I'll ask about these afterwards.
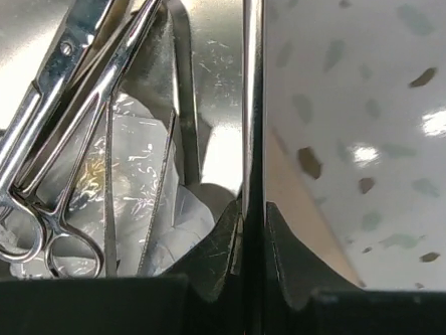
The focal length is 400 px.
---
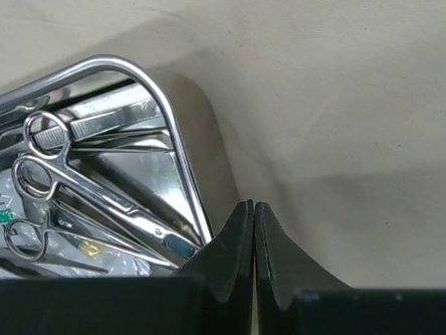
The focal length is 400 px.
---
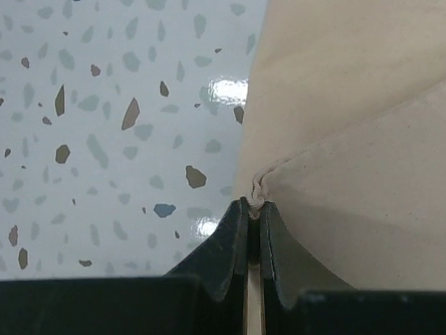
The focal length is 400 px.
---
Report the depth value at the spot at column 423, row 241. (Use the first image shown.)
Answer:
0.218 m from the camera.
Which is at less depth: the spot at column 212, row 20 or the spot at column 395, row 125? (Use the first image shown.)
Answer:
The spot at column 212, row 20 is the nearer one.
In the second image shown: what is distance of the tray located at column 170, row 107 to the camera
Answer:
Maybe 0.171 m.
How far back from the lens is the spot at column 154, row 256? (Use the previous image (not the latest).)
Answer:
About 0.211 m.
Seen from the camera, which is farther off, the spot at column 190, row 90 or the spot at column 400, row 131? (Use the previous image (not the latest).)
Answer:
I'd go with the spot at column 190, row 90.
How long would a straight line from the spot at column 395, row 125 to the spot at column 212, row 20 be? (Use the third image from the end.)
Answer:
They're about 0.111 m apart.
